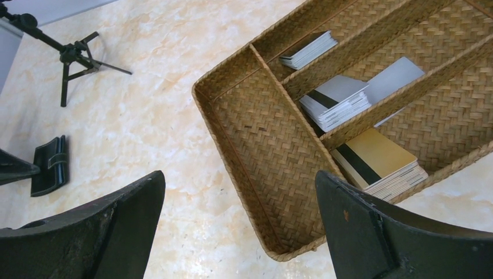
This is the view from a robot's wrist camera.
Query: The brown woven tray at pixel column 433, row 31 - right of the hand or not?
Result: Yes
Query: Along the direction of approach, how far does the brown woven tray lie ahead of the tips (m)?
Result: Approx. 0.223 metres.
